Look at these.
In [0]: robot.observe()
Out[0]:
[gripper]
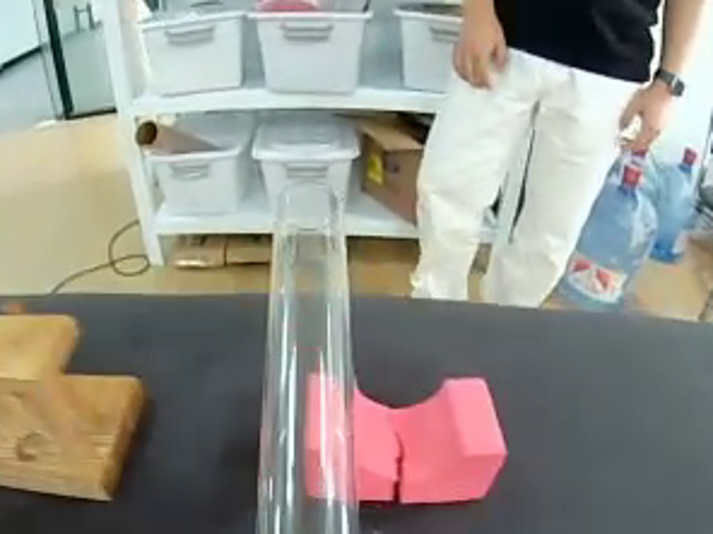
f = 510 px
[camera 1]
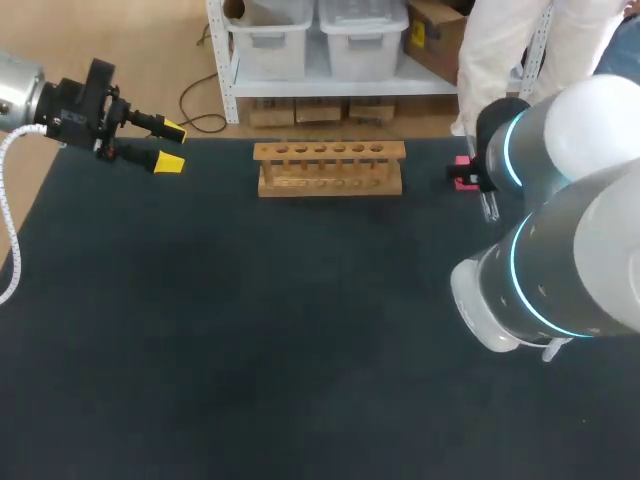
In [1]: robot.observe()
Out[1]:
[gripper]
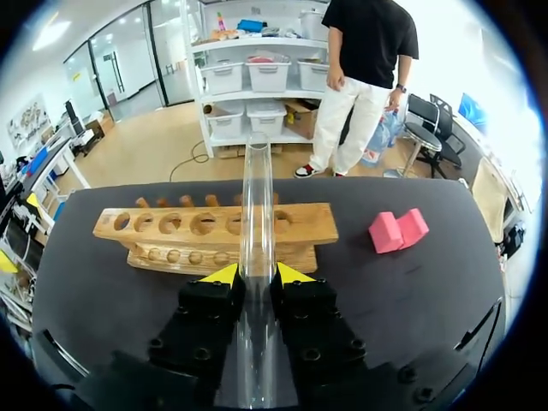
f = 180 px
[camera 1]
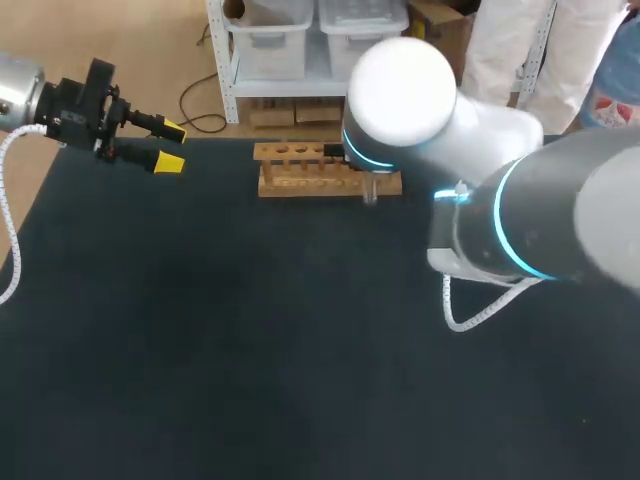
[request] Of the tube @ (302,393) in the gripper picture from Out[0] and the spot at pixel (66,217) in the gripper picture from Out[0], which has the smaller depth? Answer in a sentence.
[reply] The nearer to the camera, of the tube @ (302,393) in the gripper picture from Out[0] and the spot at pixel (66,217) in the gripper picture from Out[0], is the tube @ (302,393) in the gripper picture from Out[0].
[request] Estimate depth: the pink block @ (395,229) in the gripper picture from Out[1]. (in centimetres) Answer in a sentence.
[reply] The pink block @ (395,229) in the gripper picture from Out[1] is at a depth of 17.8 cm.
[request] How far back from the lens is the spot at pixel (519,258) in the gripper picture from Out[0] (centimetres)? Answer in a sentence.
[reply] Looking through the camera, the spot at pixel (519,258) in the gripper picture from Out[0] is about 119.1 cm away.
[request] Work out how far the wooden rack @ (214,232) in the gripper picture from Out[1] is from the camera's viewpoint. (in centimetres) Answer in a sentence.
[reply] The scene depth at the wooden rack @ (214,232) in the gripper picture from Out[1] is 13.3 cm.
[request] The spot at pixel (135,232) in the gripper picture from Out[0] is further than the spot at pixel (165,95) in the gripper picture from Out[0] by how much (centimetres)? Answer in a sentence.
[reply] The depth of the spot at pixel (135,232) in the gripper picture from Out[0] exceeds that of the spot at pixel (165,95) in the gripper picture from Out[0] by 50.4 cm.
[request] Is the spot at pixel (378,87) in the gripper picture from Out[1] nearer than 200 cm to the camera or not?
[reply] Yes.
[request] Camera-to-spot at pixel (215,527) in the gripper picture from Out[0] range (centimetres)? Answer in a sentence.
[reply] Along the camera's viewing axis, the spot at pixel (215,527) in the gripper picture from Out[0] is 19.2 cm out.
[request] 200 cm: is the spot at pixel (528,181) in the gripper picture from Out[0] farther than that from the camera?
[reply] No.
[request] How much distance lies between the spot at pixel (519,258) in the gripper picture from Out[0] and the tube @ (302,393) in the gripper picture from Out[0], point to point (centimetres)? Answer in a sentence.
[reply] As the crow flies, the spot at pixel (519,258) in the gripper picture from Out[0] to the tube @ (302,393) in the gripper picture from Out[0] is 114.9 cm.
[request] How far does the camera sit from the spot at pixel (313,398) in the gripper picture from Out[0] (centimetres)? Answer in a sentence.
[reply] The range from the camera to the spot at pixel (313,398) in the gripper picture from Out[0] is 11.6 cm.
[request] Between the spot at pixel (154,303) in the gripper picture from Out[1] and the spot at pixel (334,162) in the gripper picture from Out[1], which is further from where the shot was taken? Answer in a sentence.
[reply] Of the spot at pixel (334,162) in the gripper picture from Out[1] and the spot at pixel (154,303) in the gripper picture from Out[1], the one sitting further away is the spot at pixel (334,162) in the gripper picture from Out[1].
